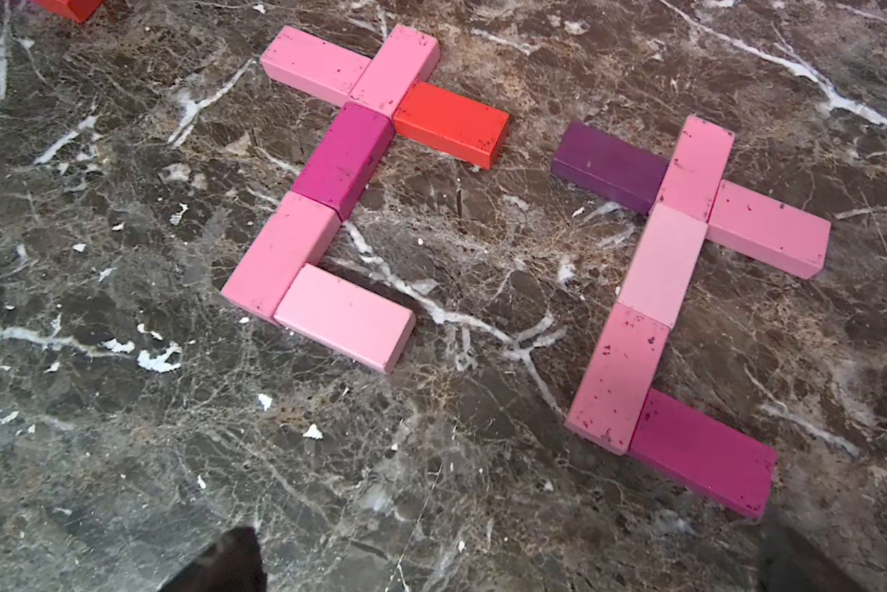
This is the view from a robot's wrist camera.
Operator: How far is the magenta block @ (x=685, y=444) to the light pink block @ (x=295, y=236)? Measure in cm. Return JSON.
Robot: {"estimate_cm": 20.9}
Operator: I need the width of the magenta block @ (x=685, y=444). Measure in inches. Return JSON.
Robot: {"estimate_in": 1.2}
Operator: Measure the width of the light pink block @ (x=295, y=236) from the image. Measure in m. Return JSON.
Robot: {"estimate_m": 0.028}
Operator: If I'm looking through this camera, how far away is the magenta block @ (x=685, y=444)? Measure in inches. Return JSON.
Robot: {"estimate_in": 8.6}
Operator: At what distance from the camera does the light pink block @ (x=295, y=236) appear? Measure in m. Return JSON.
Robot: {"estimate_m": 0.250}
